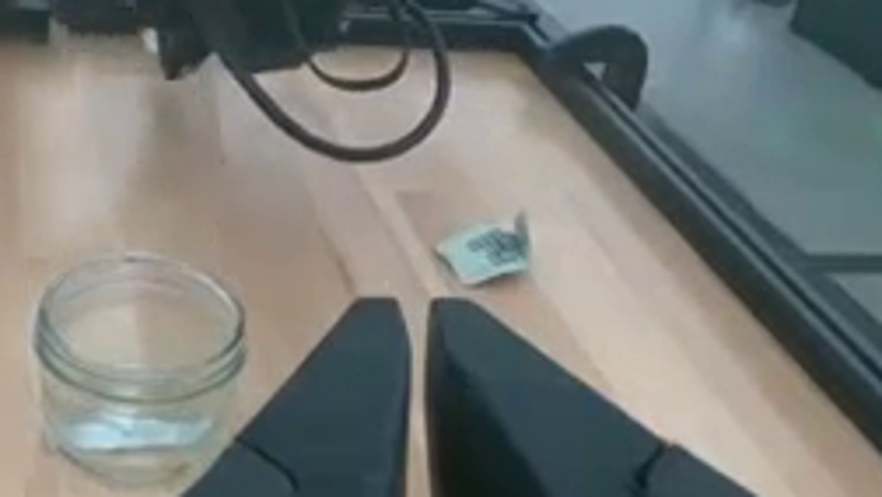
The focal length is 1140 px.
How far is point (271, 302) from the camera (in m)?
0.490
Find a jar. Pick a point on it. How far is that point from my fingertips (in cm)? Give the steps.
Where the fingertips would meet: pixel (411, 369), depth ~ 10.9 cm
Jar: pixel (138, 323), depth ~ 40.0 cm
Forward = object depth - fingertip depth = 40.0 - 10.9 = 29.1 cm
Right of the fingertips ~ -6.8 cm
Down from the fingertips ~ 3.3 cm
Straight-line distance = sqrt(forward**2 + right**2 + down**2) = sqrt(29.1**2 + (-6.8)**2 + 3.3**2) = 30.1 cm
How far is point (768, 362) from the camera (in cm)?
50.4
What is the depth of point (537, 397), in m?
0.082
